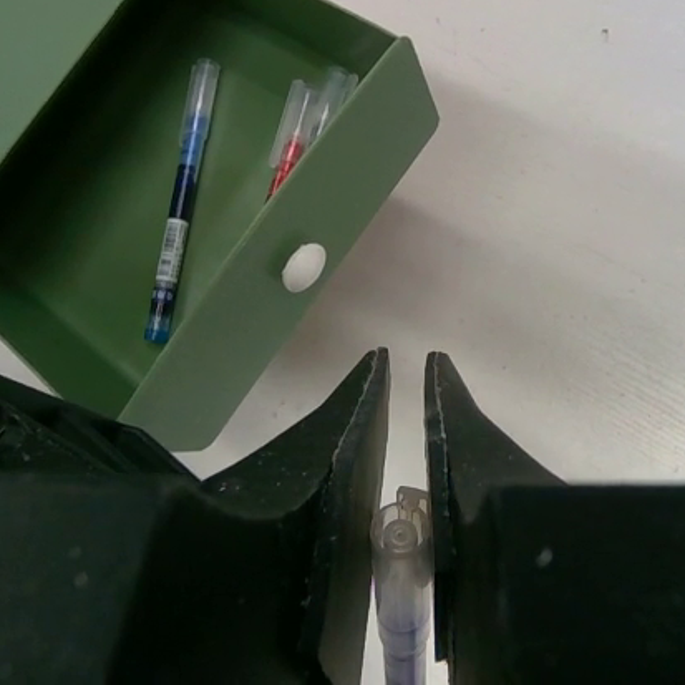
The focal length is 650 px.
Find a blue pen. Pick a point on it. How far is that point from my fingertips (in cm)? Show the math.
Where the fingertips would meet: pixel (407, 369), depth ≈ 14.9 cm
Blue pen: pixel (204, 72), depth ≈ 32.3 cm
Forward = object depth − fingertip depth = 32.3 − 14.9 = 17.4 cm
Right of the fingertips ≈ -10.9 cm
Down from the fingertips ≈ -12.9 cm
Total distance = √(forward² + right² + down²) = √(17.4² + (-10.9)² + (-12.9)²) = 24.2 cm
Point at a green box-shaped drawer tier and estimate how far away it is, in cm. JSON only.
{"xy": [63, 12], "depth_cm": 27.6}
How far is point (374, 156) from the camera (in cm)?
26.4
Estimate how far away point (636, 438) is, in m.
0.371
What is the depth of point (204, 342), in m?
0.237
